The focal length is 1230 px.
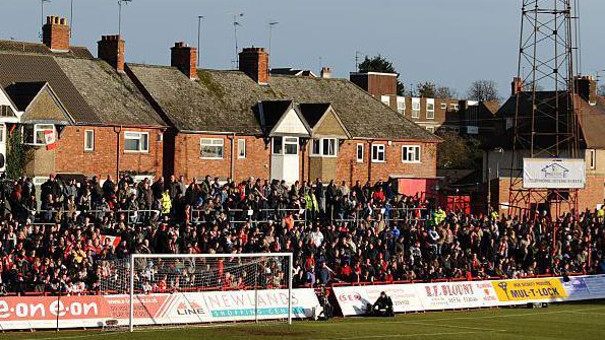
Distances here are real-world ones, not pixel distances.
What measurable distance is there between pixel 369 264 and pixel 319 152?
23.9m

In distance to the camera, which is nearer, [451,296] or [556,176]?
[451,296]

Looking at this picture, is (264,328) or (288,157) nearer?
(264,328)

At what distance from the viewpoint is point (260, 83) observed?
235ft

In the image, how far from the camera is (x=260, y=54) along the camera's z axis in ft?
234

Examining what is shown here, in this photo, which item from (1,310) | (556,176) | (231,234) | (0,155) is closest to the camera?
(1,310)

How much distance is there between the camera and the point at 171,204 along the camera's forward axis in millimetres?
44951

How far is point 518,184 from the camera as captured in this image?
7097cm

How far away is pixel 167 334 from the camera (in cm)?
3392

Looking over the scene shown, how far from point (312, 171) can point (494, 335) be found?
31956 mm

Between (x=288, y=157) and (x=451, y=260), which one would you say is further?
(x=288, y=157)

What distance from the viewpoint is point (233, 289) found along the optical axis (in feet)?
128

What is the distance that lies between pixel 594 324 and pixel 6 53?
32632 millimetres

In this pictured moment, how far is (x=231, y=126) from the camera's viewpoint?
65.8 m

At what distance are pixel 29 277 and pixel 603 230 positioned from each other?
3083cm

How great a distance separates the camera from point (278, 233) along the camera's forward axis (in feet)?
148

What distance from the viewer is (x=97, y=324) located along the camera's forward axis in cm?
3538

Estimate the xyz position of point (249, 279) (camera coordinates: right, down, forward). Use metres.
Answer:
(-1.70, 3.53, 39.43)

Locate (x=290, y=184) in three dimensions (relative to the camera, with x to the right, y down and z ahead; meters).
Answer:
(-0.65, 0.76, 65.76)

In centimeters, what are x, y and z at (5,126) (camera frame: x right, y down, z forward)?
(-1308, -193, 5413)

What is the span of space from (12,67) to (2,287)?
26.8 meters

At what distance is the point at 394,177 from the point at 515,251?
19.9 m

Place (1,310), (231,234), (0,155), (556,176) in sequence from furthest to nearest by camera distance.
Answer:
1. (556,176)
2. (0,155)
3. (231,234)
4. (1,310)
